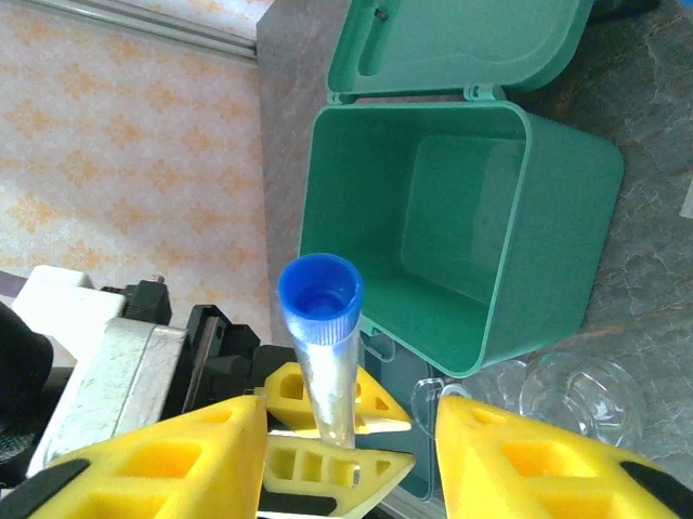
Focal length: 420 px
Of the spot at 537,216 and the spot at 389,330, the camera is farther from the spot at 389,330.
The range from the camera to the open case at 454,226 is 40 cm.
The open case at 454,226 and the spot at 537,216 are 18 cm apart.
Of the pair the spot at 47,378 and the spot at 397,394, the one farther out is the spot at 397,394.
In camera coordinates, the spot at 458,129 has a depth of 36 cm.
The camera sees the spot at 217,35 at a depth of 78 cm.
